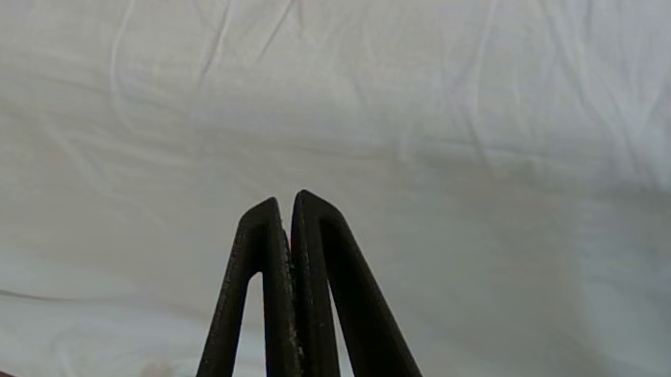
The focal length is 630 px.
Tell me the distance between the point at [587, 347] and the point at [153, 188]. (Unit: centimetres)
27.8 cm
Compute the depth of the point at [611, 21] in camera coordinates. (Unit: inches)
14.1 in
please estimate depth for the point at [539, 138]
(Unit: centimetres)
33.3 cm
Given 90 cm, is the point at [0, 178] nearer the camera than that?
yes
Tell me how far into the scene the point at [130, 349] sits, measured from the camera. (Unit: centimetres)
44.7 cm
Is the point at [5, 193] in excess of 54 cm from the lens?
no
